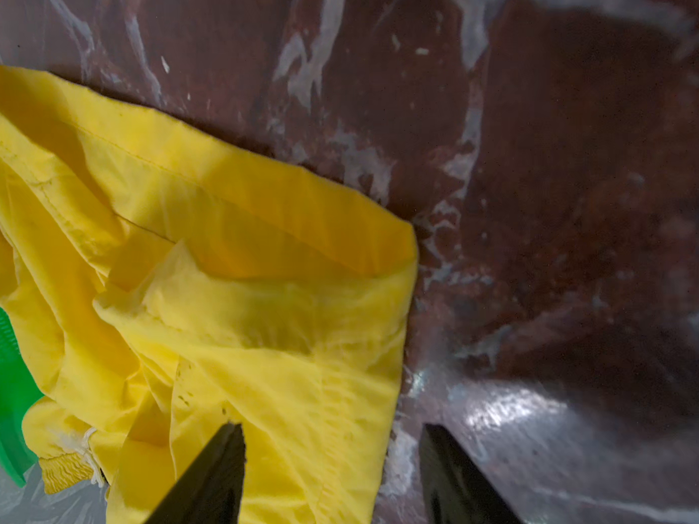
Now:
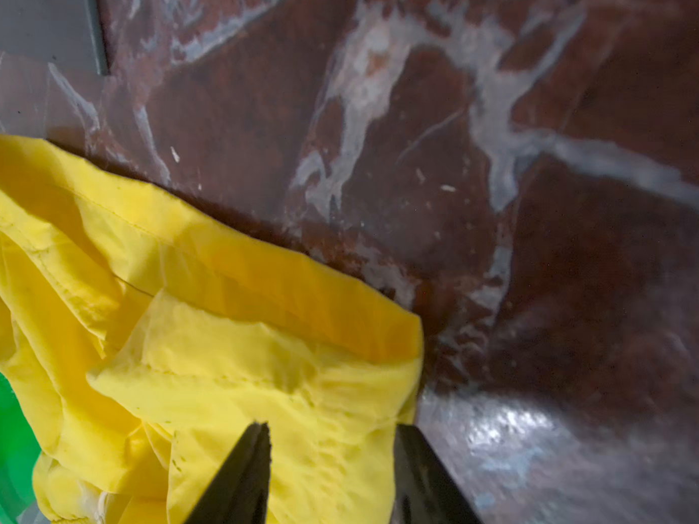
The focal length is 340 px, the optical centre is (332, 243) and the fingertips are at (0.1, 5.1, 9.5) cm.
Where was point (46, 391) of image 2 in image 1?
[46, 329]
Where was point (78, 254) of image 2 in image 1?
[80, 188]
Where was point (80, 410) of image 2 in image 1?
[81, 347]
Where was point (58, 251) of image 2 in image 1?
[61, 183]
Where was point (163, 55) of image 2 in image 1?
out of view
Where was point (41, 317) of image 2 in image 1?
[43, 251]
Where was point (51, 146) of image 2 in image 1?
[54, 77]
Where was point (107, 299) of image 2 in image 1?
[108, 235]
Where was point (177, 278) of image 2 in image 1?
[178, 209]
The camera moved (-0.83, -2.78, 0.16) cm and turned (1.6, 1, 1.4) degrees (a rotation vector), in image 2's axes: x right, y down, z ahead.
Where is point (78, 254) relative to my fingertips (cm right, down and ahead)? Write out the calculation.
Same point in image 1: (80, 188)
Lens distortion: small, but non-square pixels can throw off triangulation
Depth by eye ≈ 18.0 cm
Right of the camera = (x - centre x) · depth / focal length = (78 - 332) · 18.0 / 340 = -13.4 cm
Down from the camera = (y - centre y) · depth / focal length = (254 - 243) · 18.0 / 340 = 0.6 cm
Offset = (right, down, depth) - fingertips = (-13.4, 0.6, 18.0) - (0.1, 5.1, 9.5) = (-13.5, -4.5, 8.5) cm
Between the fingers? no
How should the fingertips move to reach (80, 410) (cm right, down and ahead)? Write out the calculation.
Same point in image 1: (81, 347)
Lens distortion: small, but non-square pixels can throw off triangulation
Depth by eye ≈ 21.9 cm
Right of the camera ≈ -16.2 cm
Down from the camera ≈ 10.1 cm
Offset = (right, down, depth) - fingertips = (-16.2, 10.1, 21.9) - (0.1, 5.1, 9.5) = (-16.3, 5.0, 12.4) cm
Between the fingers? no
